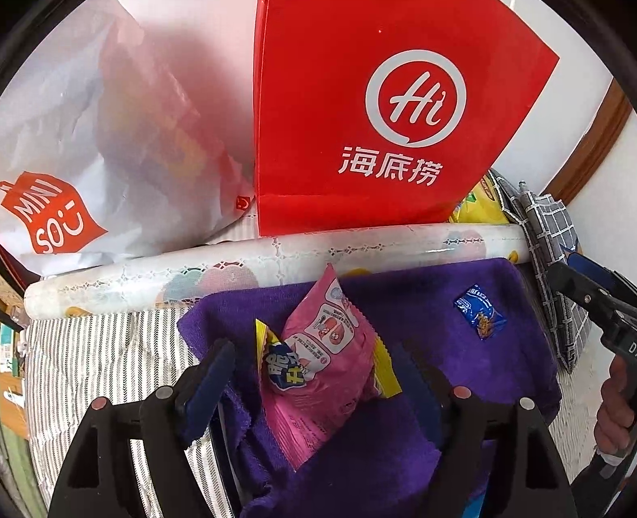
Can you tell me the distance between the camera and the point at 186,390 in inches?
2.63

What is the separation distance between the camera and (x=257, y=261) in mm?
174

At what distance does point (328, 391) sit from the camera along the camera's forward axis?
120mm

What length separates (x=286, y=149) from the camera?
169 millimetres

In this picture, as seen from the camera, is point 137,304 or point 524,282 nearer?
point 137,304

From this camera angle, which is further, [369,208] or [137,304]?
[369,208]

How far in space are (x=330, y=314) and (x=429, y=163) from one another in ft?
0.520

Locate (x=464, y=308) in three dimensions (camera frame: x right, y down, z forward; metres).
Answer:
(0.149, 0.047, 0.219)

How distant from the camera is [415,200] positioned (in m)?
0.231

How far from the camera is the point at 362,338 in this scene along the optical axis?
13.6 centimetres

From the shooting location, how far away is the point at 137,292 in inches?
5.86

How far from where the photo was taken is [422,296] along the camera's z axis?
21.6cm

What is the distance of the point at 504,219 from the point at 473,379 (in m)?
0.264

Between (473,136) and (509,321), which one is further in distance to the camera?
(509,321)

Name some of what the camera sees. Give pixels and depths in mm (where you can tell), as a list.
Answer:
- puffy pink snack packet [325, 359]: 124 mm
- wrinkled white plastic bag [74, 156]
- striped woven cloth [94, 359]

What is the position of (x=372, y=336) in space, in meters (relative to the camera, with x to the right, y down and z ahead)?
(0.033, 0.046, 0.143)

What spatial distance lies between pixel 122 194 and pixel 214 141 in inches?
3.98

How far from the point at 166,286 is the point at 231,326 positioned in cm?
5.7
